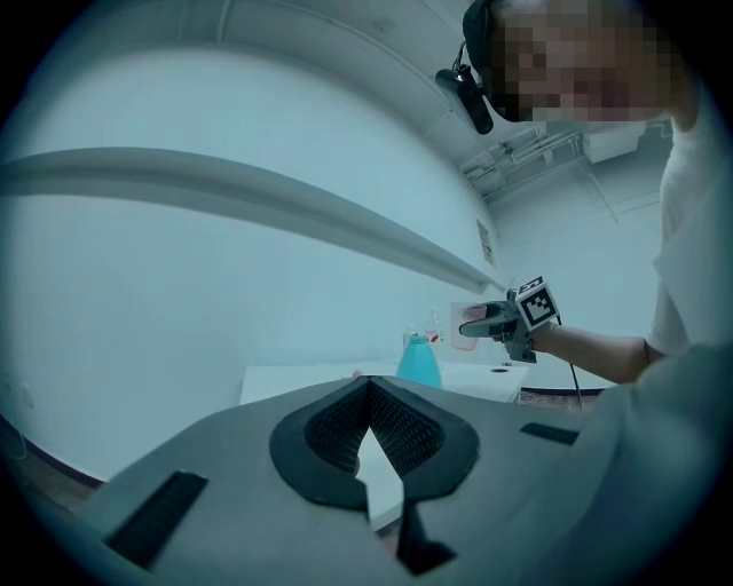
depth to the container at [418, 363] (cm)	22.2
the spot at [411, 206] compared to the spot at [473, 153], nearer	spot at [411, 206]
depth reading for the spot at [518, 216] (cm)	208.4
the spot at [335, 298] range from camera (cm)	79.6
